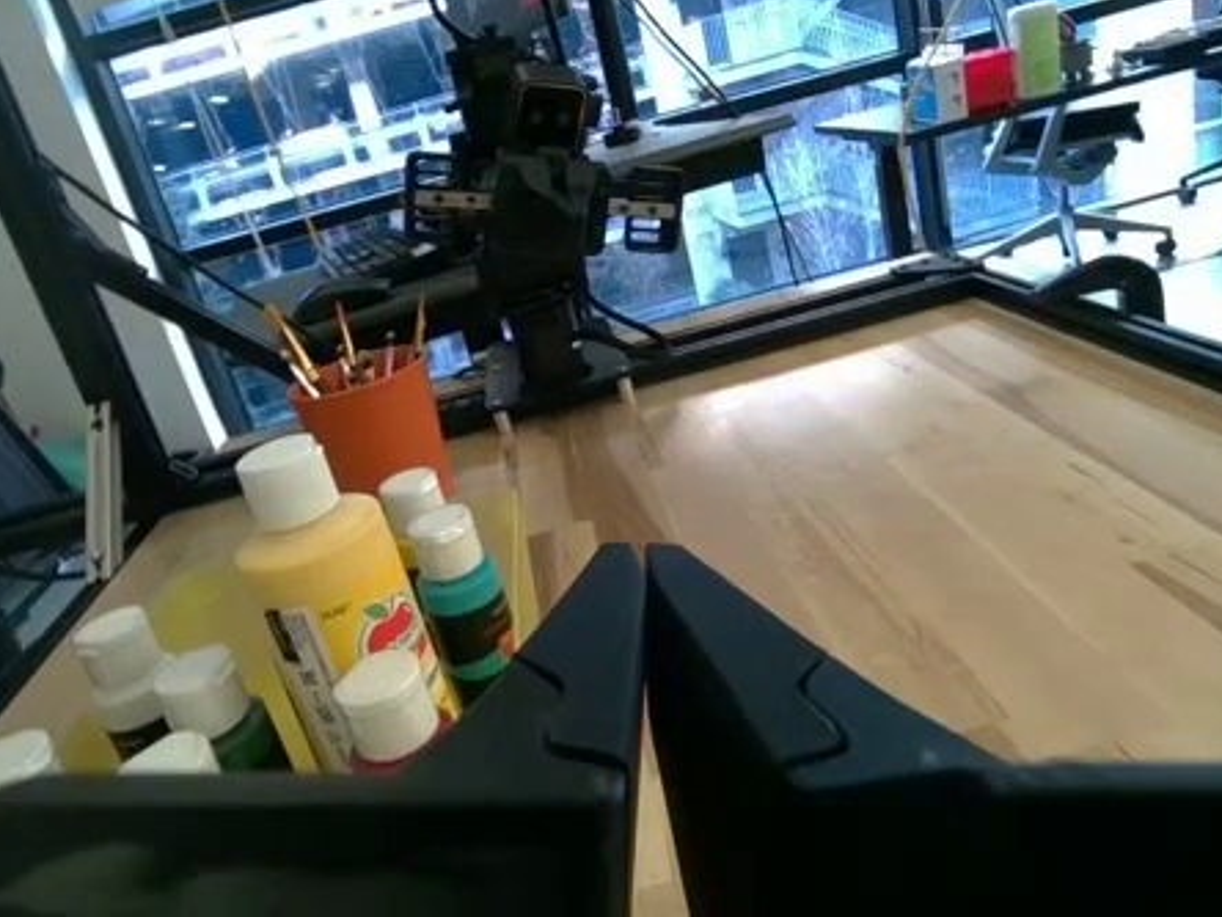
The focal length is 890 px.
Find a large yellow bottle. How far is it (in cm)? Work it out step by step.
Location: (320, 563)
Endpoints: (267, 622), (399, 567)
Size in the image = sqrt((399 - 267)^2 + (622 - 567)^2) = 143 px
Actual size ≈ 4.4 cm
Depth = focal length * actual size / size in the image = 890 * 4.4 / 143 = 27.4 cm
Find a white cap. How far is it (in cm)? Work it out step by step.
Location: (290, 494)
Endpoints: (246, 499), (328, 467)
Size in the image = sqrt((328 - 246)^2 + (499 - 467)^2) = 88 px
Actual size ≈ 2.6 cm
Depth = focal length * actual size / size in the image = 890 * 2.6 / 88 = 26.3 cm
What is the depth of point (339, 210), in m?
3.749
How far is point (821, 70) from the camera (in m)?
3.707
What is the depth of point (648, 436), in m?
0.653
